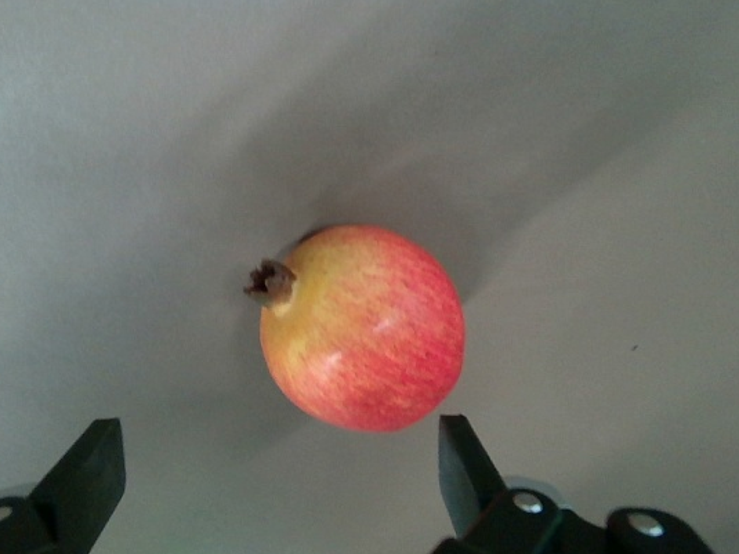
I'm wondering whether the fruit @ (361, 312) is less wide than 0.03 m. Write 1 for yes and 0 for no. 0
